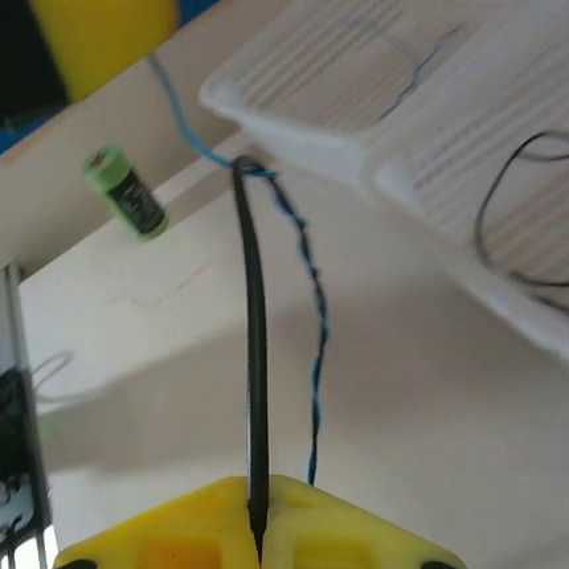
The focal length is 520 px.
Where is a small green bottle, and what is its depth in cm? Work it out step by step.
Position in the image: (109, 171)
Edges: (95, 153), (155, 236)
Size in the image = √((155 − 95)² + (236 − 153)²) = 102 px
Physical size ≈ 11.1 cm
Distance = focal length × physical size / size in the image = 520 × 11.1 / 102 = 56.6 cm
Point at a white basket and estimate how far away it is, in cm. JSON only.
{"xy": [311, 86], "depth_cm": 62.0}
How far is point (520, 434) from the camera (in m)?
0.324
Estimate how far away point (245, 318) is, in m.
0.481
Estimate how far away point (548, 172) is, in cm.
42.3
